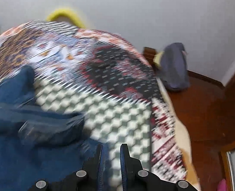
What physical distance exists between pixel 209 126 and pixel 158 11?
116.5cm

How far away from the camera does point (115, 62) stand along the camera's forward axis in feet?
1.228

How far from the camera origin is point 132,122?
0.244 meters

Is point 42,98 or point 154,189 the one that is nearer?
point 154,189

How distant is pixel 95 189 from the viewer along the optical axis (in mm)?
59

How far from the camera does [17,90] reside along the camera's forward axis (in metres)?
0.177

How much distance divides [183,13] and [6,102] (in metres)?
1.407

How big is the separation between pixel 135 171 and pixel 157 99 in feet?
0.811

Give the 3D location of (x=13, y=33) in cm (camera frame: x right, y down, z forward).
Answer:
(-43.7, -28.8, 39.7)

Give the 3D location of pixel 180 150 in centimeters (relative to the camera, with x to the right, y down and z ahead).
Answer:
(12.3, 10.3, 22.0)

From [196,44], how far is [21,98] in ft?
5.142

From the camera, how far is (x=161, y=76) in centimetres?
120.7

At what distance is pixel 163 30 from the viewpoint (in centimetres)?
114.0

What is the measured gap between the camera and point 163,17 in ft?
3.408

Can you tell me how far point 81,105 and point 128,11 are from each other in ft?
3.674

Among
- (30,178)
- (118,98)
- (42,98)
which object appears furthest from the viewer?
(118,98)

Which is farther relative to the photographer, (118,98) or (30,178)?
(118,98)

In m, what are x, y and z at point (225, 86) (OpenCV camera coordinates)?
(1.611, -0.205, 1.506)

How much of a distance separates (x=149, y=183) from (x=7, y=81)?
10.65 inches

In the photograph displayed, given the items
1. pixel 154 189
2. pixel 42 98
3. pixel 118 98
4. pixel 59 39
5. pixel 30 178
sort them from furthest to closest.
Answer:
1. pixel 59 39
2. pixel 118 98
3. pixel 42 98
4. pixel 30 178
5. pixel 154 189

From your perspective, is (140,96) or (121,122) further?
(140,96)

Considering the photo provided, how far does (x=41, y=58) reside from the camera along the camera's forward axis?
36.0cm

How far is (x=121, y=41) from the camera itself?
1.672ft
